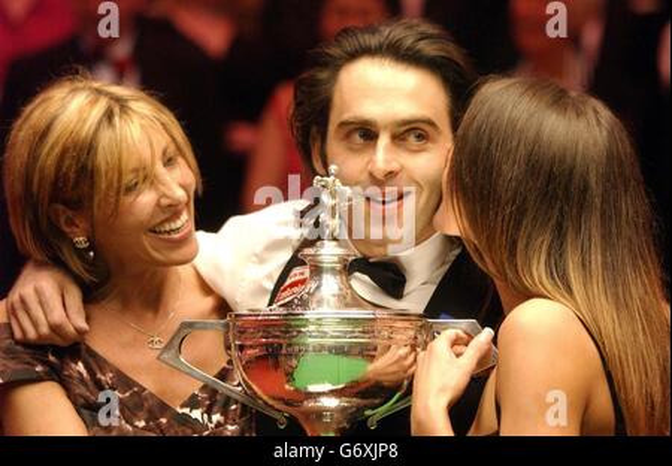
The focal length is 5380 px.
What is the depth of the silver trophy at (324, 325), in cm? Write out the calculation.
Edges: (173, 368), (350, 191)
Real span ≈ 25.9 cm
Apparent span = √((350 - 173)² + (368 - 191)²) = 250 px
Depth = focal length × real span / apparent span = 5380 × 25.9 / 250 = 557.4 cm
